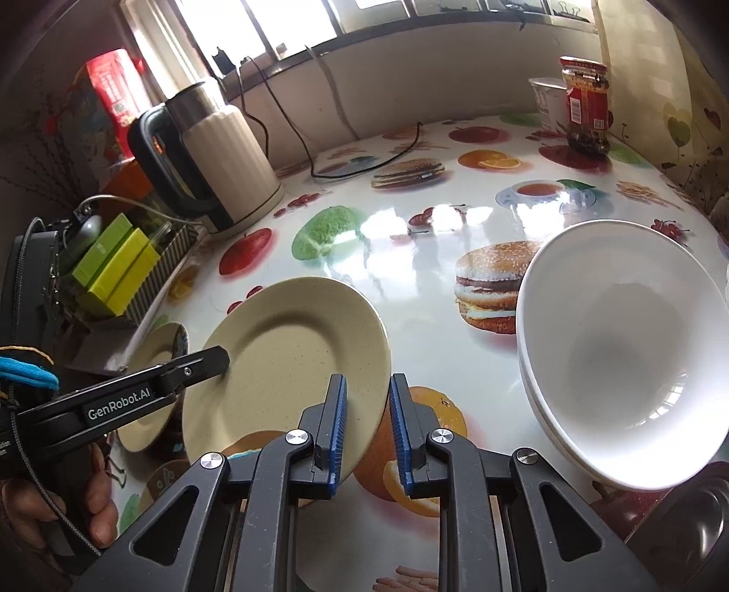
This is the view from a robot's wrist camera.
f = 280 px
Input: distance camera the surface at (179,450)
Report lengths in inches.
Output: about 6.9 in
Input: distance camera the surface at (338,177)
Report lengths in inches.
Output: about 14.6 in
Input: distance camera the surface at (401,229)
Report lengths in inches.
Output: about 9.7 in
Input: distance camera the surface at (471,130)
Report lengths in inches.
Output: about 14.3 in
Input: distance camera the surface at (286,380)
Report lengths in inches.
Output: about 5.9 in
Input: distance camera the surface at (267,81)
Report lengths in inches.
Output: about 15.6 in
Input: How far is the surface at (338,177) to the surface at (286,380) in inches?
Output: about 12.6 in
